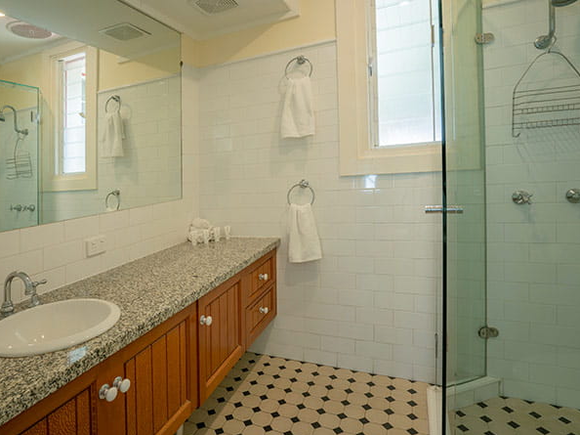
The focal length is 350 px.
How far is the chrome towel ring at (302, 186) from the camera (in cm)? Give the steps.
Opposite edges: (286, 194), (315, 194)
Real span ≈ 20.0 cm
Span in the image = 315 - 286 = 29 px
Distance = focal length × real span / span in the image = 350 × 20.0 / 29 = 241.4 cm
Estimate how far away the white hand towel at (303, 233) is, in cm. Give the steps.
Opposite edges: (305, 203), (305, 262)
Real span ≈ 39.0 cm
Span in the image = 262 - 203 = 59 px
Distance = focal length × real span / span in the image = 350 × 39.0 / 59 = 231.4 cm
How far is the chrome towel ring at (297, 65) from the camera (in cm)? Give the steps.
Opposite edges: (284, 67), (313, 67)
Real span ≈ 19.8 cm
Span in the image = 313 - 284 = 29 px
Distance = focal length × real span / span in the image = 350 × 19.8 / 29 = 239.0 cm
